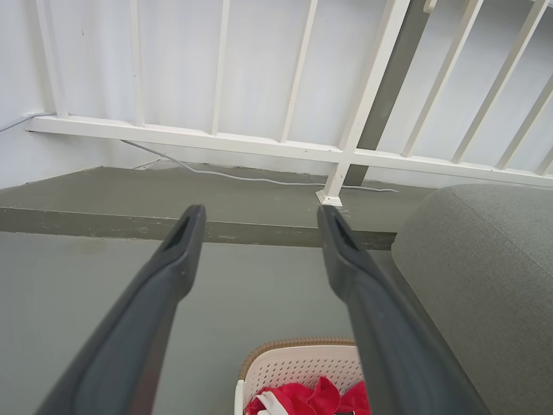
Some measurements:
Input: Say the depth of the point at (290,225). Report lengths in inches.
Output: Roughly 31.5 inches.
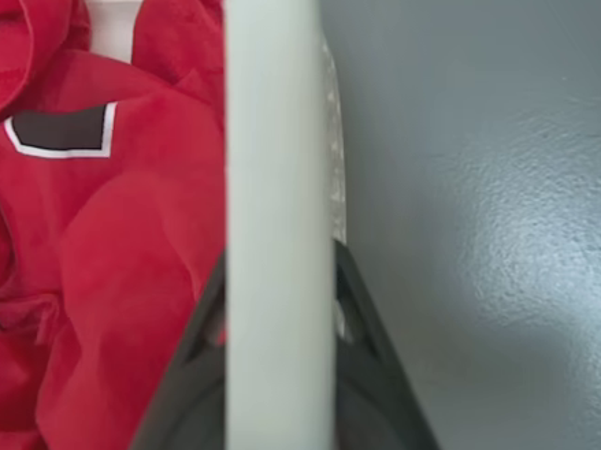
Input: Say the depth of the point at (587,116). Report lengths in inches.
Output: Roughly 8.0 inches.
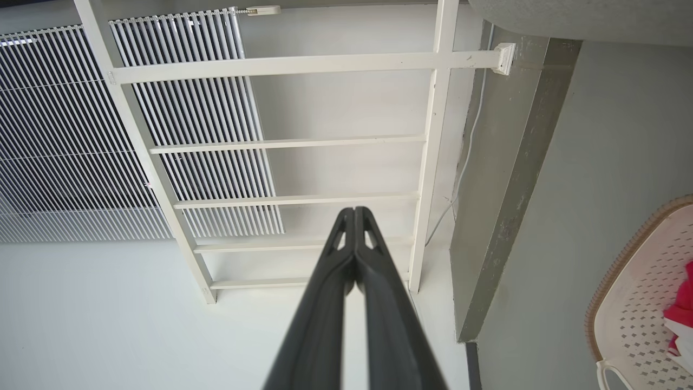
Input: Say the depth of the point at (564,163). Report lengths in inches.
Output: Roughly 23.1 inches.
